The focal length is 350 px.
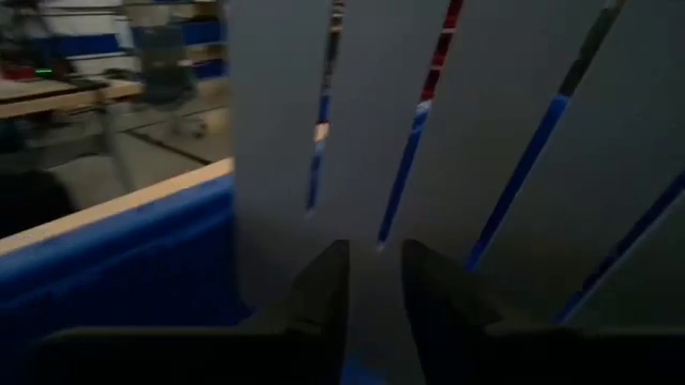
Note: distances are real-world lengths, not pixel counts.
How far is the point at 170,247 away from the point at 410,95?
0.14 metres

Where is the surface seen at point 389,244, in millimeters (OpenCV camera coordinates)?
(16, 18, 125)

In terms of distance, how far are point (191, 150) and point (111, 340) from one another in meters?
3.50

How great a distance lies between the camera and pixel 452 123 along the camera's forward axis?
9.5cm

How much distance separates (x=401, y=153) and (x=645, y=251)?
6.8 centimetres

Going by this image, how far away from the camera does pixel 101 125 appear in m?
1.79

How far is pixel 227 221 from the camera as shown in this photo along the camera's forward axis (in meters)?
0.19

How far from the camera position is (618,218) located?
8.6 centimetres

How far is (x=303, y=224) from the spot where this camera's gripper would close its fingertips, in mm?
42

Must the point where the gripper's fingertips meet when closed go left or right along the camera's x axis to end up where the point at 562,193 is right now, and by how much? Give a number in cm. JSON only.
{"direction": "right", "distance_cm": 4.6}

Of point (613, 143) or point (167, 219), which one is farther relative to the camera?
point (167, 219)

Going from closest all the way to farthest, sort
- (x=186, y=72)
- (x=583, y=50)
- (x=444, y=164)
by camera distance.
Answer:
(x=583, y=50) < (x=444, y=164) < (x=186, y=72)

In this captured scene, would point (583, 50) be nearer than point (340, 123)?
Yes

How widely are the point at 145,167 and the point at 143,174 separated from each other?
0.557 feet

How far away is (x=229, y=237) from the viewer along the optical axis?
19.0cm

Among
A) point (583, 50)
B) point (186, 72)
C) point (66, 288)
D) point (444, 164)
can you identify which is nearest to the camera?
point (583, 50)

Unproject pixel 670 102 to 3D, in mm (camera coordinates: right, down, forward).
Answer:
(69, -20, 72)

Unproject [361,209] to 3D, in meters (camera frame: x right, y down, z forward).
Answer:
(0.006, 0.005, 0.123)

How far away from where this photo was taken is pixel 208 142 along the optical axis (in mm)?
3378

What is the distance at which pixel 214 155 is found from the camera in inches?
120.74

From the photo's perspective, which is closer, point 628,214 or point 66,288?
point 628,214

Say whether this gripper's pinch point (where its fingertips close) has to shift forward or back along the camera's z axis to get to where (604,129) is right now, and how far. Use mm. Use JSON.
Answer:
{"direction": "back", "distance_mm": 30}

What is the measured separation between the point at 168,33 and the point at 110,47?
1.53 m

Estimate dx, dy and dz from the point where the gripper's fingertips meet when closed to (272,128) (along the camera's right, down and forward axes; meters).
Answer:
(-0.036, -0.043, 0.016)

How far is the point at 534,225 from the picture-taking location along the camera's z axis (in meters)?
0.10

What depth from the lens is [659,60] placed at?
7.0 centimetres
